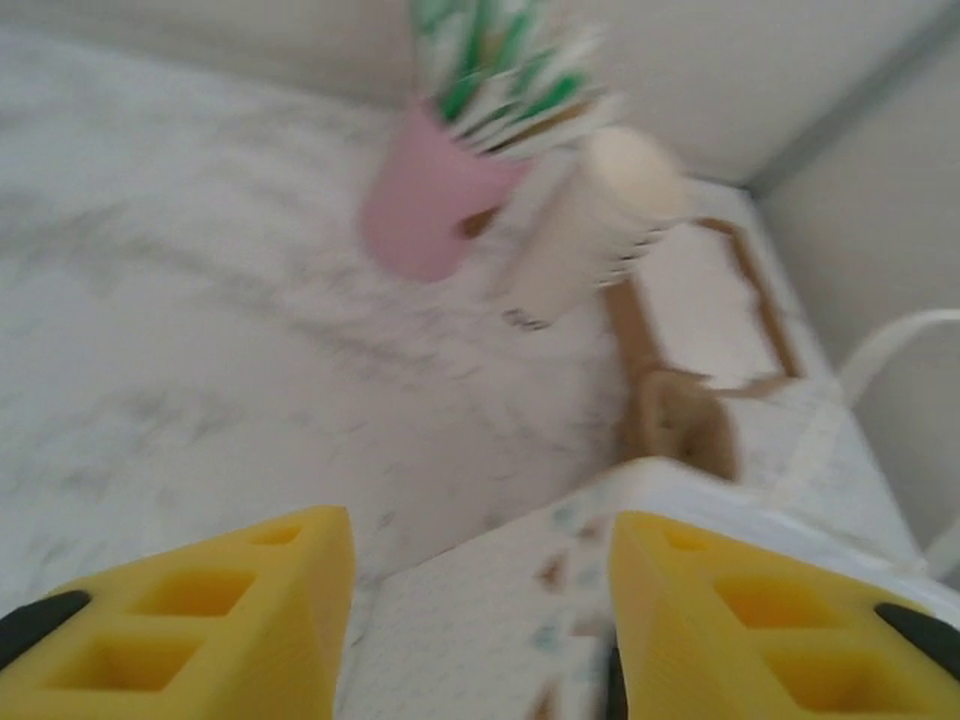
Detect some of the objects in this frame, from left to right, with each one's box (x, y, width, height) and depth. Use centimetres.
- pink cup: [360, 100, 171, 182], 44.0 cm
- white cylindrical container: [495, 128, 195, 202], 42.5 cm

